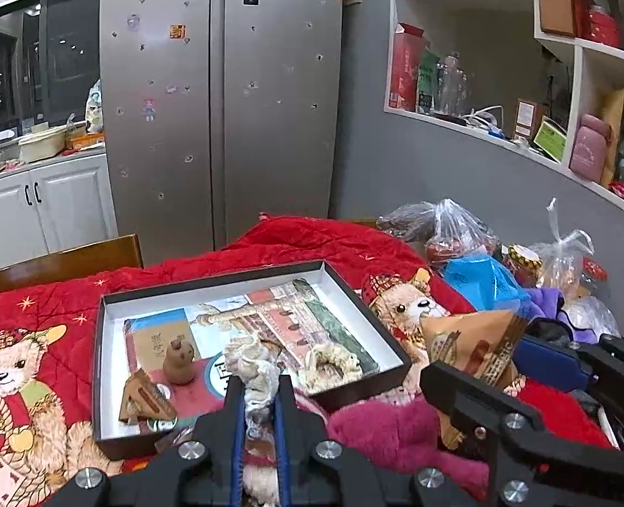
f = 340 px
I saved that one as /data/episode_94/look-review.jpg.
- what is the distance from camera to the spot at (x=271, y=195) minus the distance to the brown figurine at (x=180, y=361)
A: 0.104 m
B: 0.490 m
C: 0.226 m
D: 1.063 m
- D
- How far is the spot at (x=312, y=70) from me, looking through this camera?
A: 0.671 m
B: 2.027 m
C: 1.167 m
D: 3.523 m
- C
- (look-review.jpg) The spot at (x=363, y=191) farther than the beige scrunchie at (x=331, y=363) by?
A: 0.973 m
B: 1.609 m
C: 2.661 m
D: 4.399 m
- A
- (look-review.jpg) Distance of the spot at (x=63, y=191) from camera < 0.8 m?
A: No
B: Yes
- A
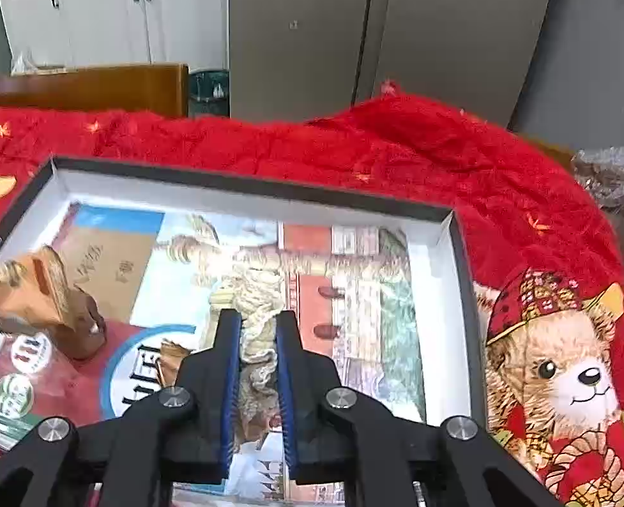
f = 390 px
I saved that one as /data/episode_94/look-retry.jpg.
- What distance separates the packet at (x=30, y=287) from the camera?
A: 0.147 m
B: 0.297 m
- A
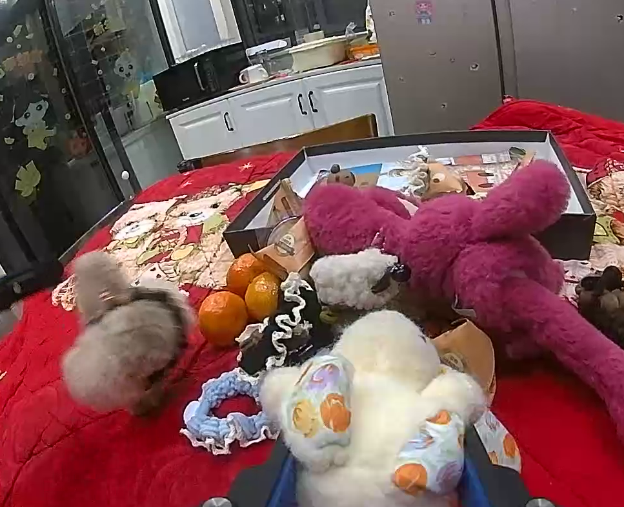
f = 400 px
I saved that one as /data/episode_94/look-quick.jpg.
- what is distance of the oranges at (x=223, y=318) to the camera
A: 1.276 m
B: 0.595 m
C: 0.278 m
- C
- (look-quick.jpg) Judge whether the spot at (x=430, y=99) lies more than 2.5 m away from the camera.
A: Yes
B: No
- B
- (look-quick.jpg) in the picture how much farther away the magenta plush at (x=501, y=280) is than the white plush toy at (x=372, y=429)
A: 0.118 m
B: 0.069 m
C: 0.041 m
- B
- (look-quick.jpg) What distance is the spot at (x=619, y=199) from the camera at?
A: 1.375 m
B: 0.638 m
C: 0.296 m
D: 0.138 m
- C
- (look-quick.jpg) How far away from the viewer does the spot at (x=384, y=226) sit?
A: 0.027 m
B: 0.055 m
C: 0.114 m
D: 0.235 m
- D
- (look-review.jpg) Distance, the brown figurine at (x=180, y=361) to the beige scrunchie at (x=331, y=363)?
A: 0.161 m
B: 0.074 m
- A
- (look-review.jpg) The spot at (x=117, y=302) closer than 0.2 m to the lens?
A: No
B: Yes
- A
